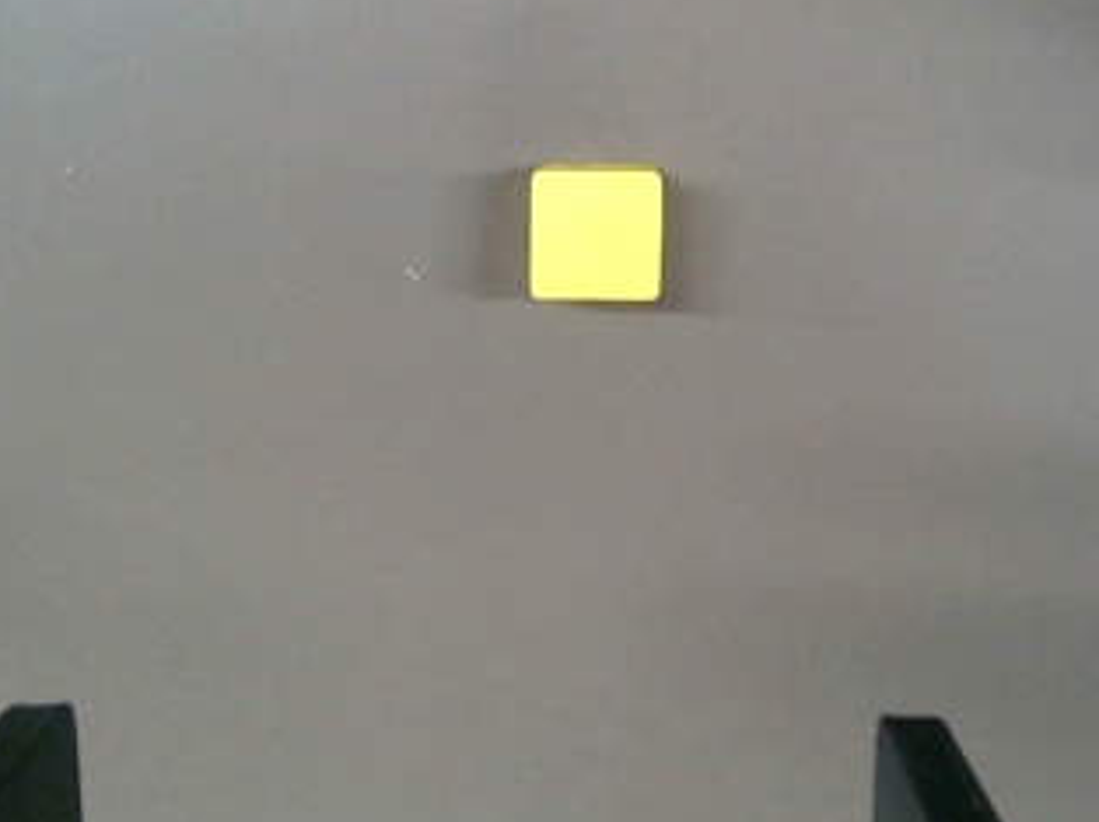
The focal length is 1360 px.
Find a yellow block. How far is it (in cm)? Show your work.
Pixel: (596, 215)
Endpoints: (530, 234), (663, 234)
Size in pixels = 663 - 530 = 133 px
Real size ≈ 5.0 cm
Distance = focal length * real size / size in pixels = 1360 * 5.0 / 133 = 51.1 cm
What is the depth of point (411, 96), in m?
0.56
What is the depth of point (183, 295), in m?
0.57
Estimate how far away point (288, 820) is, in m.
0.60
